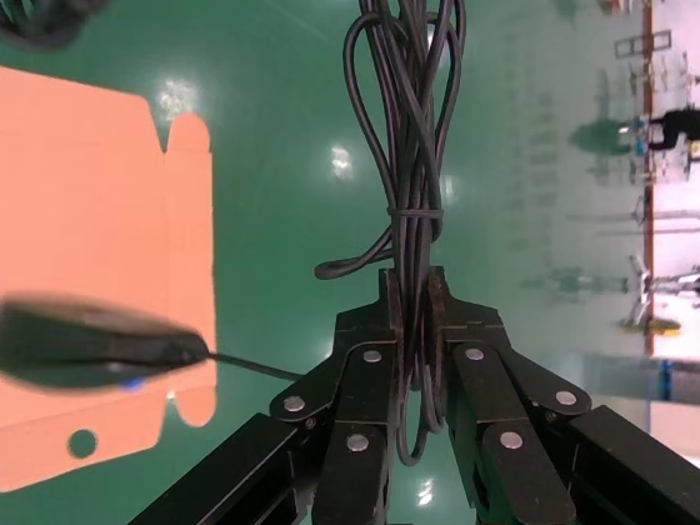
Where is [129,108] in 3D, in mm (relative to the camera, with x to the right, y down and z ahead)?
(-183, -128, 466)

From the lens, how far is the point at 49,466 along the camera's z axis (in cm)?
42.7

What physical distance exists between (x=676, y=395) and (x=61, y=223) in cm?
420.2

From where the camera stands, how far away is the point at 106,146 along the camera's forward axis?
456 millimetres

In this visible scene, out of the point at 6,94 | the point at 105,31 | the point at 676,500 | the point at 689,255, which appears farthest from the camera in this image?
the point at 689,255

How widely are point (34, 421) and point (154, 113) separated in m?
0.272

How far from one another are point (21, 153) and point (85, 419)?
21.1cm

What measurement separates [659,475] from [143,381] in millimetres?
466

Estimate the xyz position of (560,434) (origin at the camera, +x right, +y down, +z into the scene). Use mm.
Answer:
(37, 30, 93)

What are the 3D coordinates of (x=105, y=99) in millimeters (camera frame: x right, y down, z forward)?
(-195, -130, 450)

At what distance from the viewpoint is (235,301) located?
573 millimetres

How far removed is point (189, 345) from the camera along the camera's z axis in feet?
1.690

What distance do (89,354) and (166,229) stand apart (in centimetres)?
12.4

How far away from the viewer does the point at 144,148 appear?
0.479 metres

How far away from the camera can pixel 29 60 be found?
1.522ft

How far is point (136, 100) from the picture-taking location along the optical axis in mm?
471

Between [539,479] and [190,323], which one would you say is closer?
[539,479]

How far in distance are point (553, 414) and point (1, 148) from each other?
0.433 m

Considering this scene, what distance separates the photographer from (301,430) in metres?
0.097

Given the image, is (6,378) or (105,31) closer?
(6,378)

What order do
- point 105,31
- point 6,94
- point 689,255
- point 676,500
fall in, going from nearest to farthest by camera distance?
point 676,500, point 6,94, point 105,31, point 689,255

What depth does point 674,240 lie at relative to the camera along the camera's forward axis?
3.650 metres

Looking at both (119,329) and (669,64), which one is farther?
(669,64)
